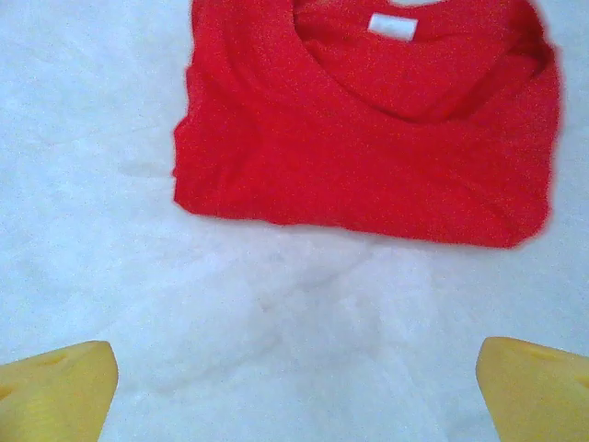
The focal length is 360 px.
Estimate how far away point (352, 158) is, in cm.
21.8
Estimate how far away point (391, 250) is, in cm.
24.1
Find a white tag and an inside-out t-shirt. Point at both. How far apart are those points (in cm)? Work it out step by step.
White tag: pixel (393, 27), depth ≈ 23.9 cm
Inside-out t-shirt: pixel (368, 138), depth ≈ 21.6 cm
Gap in the image plane ≈ 8.3 cm
Depth gap = 23.9 - 21.6 = 2.3 cm
Distance = sqrt(gap in the image plane^2 + depth gap^2) = sqrt(8.3^2 + 2.3^2) = 8.6 cm
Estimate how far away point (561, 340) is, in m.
0.225
